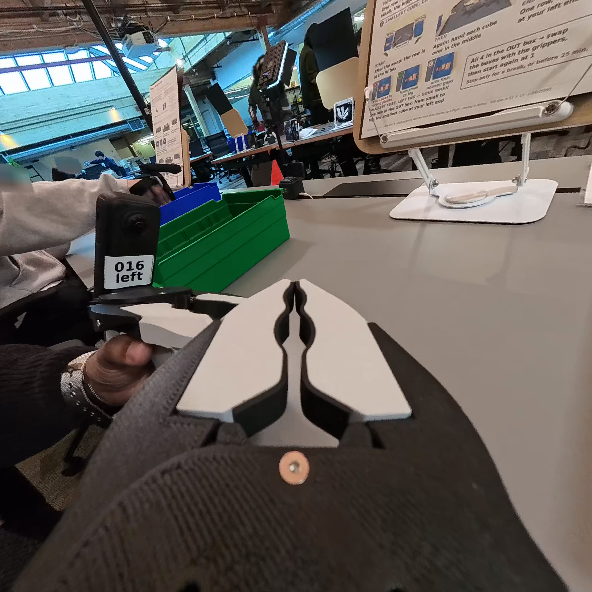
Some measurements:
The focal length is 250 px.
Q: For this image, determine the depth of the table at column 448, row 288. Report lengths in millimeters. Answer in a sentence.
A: In camera coordinates, the table at column 448, row 288 has a depth of 298 millimeters.
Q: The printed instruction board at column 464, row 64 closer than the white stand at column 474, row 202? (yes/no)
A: yes
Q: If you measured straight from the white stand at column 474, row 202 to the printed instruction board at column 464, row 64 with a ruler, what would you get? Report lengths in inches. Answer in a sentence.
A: The segment joining the white stand at column 474, row 202 and the printed instruction board at column 464, row 64 has a length of 7.7 inches.
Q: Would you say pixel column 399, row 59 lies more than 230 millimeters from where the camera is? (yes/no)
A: yes
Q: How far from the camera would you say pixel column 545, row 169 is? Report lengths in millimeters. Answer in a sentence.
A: In this image, the depth of pixel column 545, row 169 is roughly 464 millimeters.
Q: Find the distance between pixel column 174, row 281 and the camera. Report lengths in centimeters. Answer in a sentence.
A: From the viewpoint of this photo, pixel column 174, row 281 is 36.8 centimeters away.
